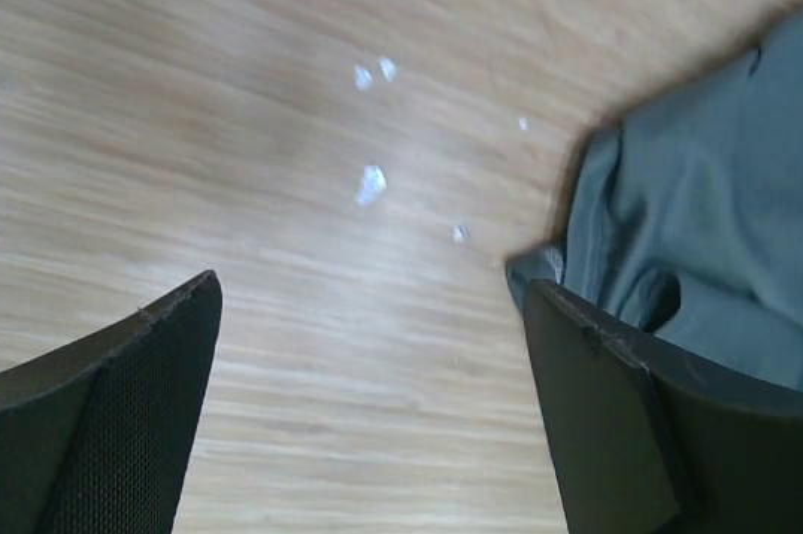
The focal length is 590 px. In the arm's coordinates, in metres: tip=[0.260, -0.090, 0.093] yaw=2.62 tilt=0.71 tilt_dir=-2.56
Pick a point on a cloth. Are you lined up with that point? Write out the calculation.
Cloth: at (718, 221)
Going straight down, the gripper lands at: (300, 214)
Error right in the picture ≈ 0.201 m
Error up in the picture ≈ -0.017 m
Picture right, in the arm's axes = (cos(yaw), sin(yaw)) = (cos(2.62), sin(2.62)) = (-0.867, 0.498)
Picture up, in the arm's axes = (-sin(yaw), cos(yaw)) = (-0.498, -0.867)
Move = error right × picture right + error up × picture up = 0.201 × (-0.867, 0.498) + (-0.017) × (-0.498, -0.867) = (-0.166, 0.115) m
New position = tip + move = (0.260, -0.090) + (-0.166, 0.115) = (0.094, 0.025) m
Length of the move = √((-0.166)² + 0.115²) = 0.202 m
Lined up (within 0.02 m)? 0.202 ≥ 0.02, so no
